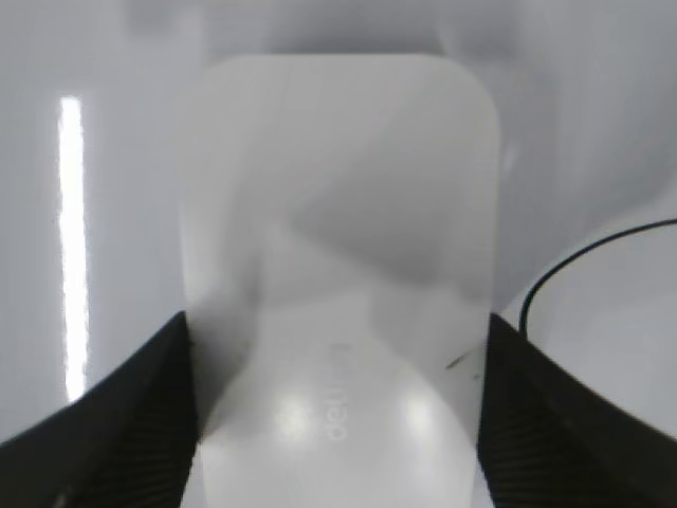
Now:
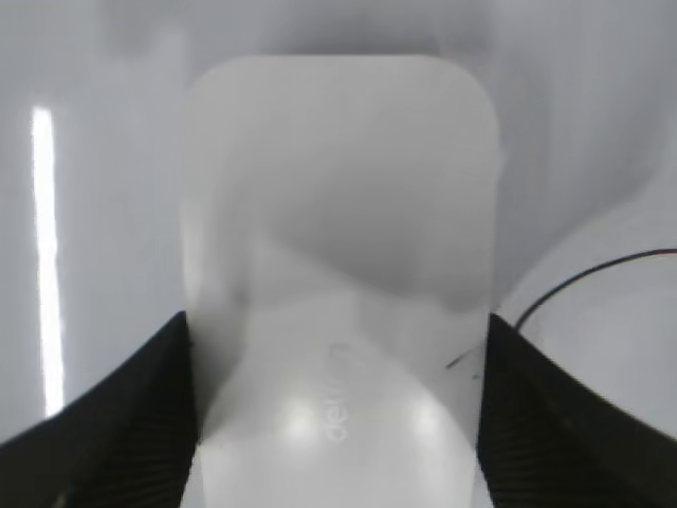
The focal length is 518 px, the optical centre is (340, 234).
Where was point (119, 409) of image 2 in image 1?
on the gripper
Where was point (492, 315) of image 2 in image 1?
on the gripper
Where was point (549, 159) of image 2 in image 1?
[660, 104]
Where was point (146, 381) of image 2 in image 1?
on the gripper
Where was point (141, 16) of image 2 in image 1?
out of view
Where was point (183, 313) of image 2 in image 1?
on the gripper
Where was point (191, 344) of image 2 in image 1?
on the gripper
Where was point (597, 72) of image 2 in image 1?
out of view
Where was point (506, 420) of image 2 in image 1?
on the gripper
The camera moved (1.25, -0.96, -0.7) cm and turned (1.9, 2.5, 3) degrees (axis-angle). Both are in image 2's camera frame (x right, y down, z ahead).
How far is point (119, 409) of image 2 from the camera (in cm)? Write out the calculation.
Same point in image 1: it moves with the camera, so can't triangulate
Depth by eye ≈ 7.9 cm
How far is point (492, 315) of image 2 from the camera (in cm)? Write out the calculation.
Same point in image 1: it moves with the camera, so can't triangulate
Depth by eye ≈ 11.2 cm
